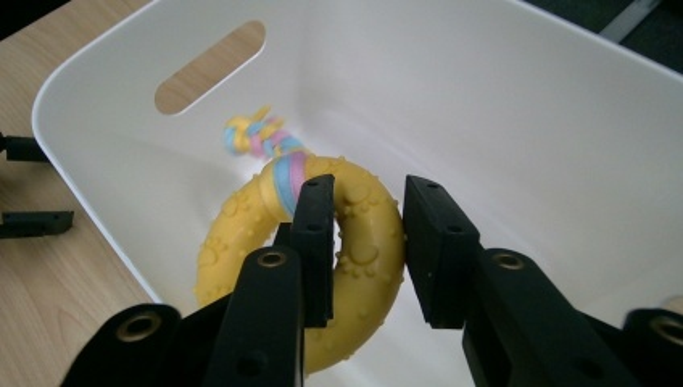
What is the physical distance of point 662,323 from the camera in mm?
59

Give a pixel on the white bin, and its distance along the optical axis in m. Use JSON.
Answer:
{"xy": [482, 105], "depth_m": 0.200}

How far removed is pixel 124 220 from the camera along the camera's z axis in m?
0.15

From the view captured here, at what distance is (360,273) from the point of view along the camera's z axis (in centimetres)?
9.3

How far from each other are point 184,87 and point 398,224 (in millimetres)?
310

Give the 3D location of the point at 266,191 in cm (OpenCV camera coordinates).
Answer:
(-2.4, -0.1, 11.2)

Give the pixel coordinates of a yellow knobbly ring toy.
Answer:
[234, 226]

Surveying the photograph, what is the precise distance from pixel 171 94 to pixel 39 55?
0.555ft

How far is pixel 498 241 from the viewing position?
246 millimetres

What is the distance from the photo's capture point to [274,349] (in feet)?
0.17

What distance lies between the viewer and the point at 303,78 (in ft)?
0.87

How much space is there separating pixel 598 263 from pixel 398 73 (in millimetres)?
168

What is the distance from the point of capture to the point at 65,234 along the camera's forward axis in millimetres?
280

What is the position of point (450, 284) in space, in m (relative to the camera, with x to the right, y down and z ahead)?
(0.024, 0.020, 0.078)

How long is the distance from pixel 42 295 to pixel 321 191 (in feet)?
0.94

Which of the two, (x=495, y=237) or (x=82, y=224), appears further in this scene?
(x=82, y=224)

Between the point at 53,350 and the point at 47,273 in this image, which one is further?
the point at 47,273

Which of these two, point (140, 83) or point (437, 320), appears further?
point (140, 83)

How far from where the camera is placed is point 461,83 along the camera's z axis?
199mm
